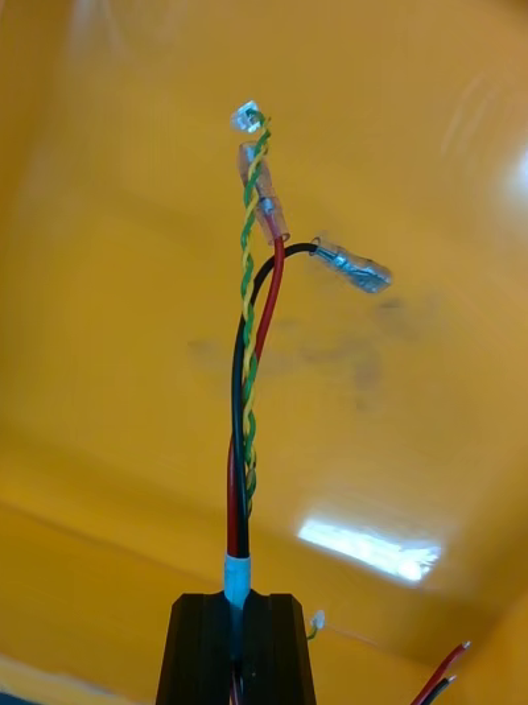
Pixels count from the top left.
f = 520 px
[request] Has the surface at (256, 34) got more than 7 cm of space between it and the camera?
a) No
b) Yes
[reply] b
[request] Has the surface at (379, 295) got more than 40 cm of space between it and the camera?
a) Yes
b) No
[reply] b
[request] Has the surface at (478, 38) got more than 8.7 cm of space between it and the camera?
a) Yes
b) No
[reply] a
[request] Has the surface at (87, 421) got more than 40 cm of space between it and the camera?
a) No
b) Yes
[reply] a
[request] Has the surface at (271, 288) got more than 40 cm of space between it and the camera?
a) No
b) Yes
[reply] a
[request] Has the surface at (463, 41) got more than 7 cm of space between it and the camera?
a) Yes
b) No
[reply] a
